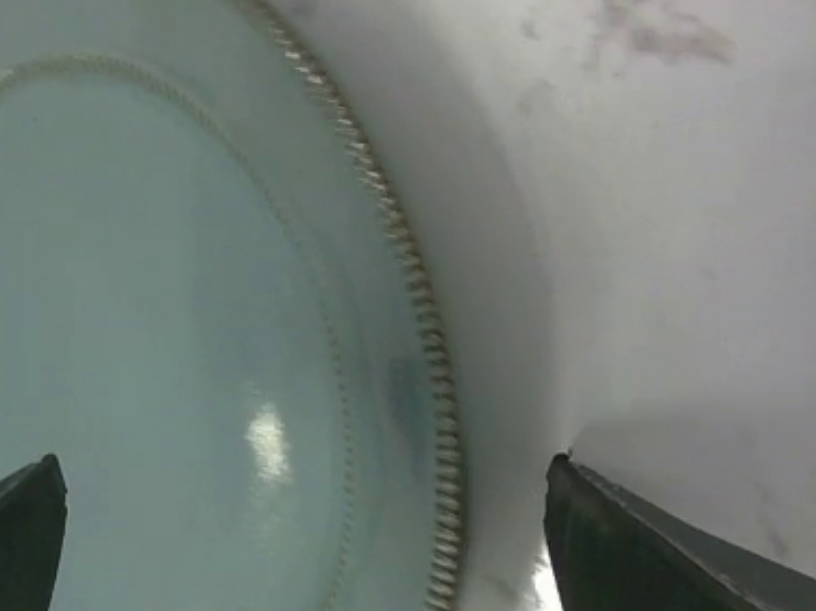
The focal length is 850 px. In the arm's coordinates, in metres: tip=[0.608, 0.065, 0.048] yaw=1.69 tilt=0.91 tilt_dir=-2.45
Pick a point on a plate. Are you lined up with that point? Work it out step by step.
Plate: pixel (122, 244)
Going straight down, the gripper lands at: (353, 463)
Gap right in the image ~ -0.069 m
Gap up in the image ~ 0.043 m
Image right, in the arm's axes = (cos(yaw), sin(yaw)) = (cos(1.69), sin(1.69)) = (-0.119, 0.993)
Image up, in the arm's axes = (-sin(yaw), cos(yaw)) = (-0.993, -0.119)
Move = gap right * image right + gap up * image up = -0.069 * (-0.119, 0.993) + 0.043 * (-0.993, -0.119) = (-0.034, -0.074) m
Goal = tip + move = (0.608, 0.065) + (-0.034, -0.074) = (0.574, -0.009) m
Distance to move = sqrt((-0.034)**2 + (-0.074)**2) = 0.081 m
Lined up (within 0.02 m)? 0.081 >= 0.02, so no
